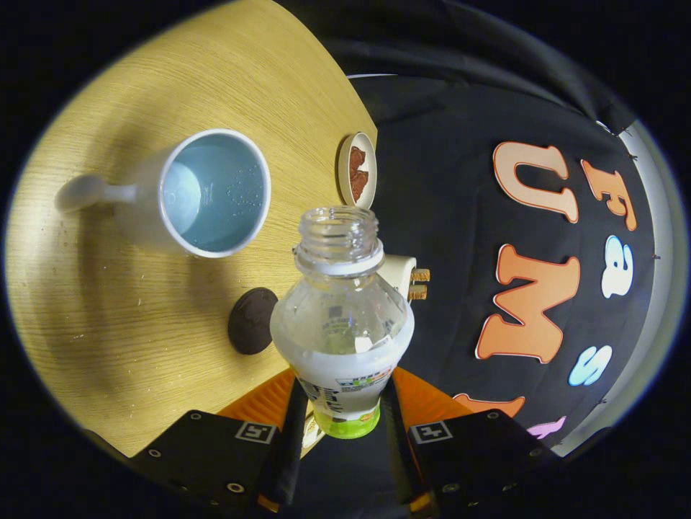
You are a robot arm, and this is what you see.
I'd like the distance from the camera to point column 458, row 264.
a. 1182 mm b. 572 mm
b
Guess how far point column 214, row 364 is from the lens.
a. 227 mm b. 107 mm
a
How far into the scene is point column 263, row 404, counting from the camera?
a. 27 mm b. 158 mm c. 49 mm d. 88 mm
d
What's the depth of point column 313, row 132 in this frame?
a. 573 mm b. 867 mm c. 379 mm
c
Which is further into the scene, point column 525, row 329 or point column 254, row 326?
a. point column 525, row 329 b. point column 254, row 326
a
